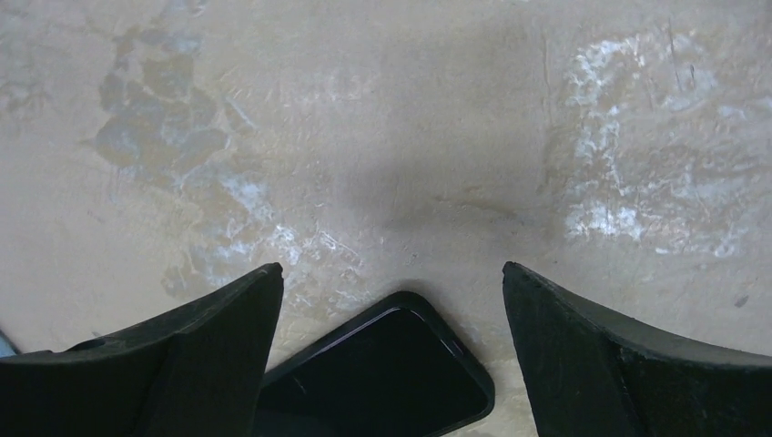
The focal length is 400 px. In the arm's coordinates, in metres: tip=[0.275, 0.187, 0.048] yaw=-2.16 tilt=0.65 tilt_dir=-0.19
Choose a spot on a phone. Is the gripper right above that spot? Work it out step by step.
Phone: at (390, 380)
Where the gripper would land: (412, 263)
Error right in the image ≈ -0.011 m
Error up in the image ≈ -0.061 m
Image right, in the arm's axes = (cos(yaw), sin(yaw)) = (cos(-2.16), sin(-2.16)) = (-0.556, -0.831)
Image up, in the arm's axes = (-sin(yaw), cos(yaw)) = (0.831, -0.556)
Move = error right × image right + error up × image up = -0.011 × (-0.556, -0.831) + (-0.061) × (0.831, -0.556) = (-0.045, 0.043) m
New position = tip + move = (0.275, 0.187) + (-0.045, 0.043) = (0.230, 0.230) m
Distance to move = √((-0.045)² + 0.043²) = 0.062 m
Lined up (within 0.02 m)? 0.062 ≥ 0.02, so no
